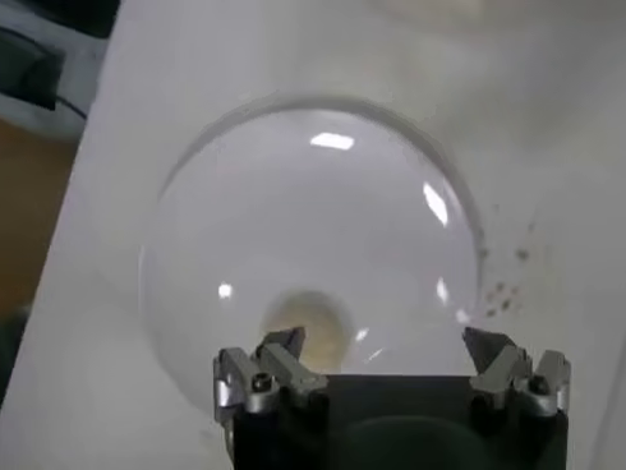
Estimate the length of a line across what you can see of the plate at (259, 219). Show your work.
Actual span ≈ 33.4 cm
Edges: (140, 270), (479, 223)
Span in the image = √((479 - 140)² + (270 - 223)²) = 342 px
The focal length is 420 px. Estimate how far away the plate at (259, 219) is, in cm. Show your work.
Distance = focal length × actual span / span in the image = 420 × 33.4 / 342 = 41.0 cm
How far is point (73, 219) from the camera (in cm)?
38.0
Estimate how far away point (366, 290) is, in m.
0.420
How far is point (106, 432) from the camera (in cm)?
39.3
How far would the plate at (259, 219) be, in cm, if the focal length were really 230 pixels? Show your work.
Distance = focal length × actual span / span in the image = 230 × 33.4 / 342 = 22.5 cm
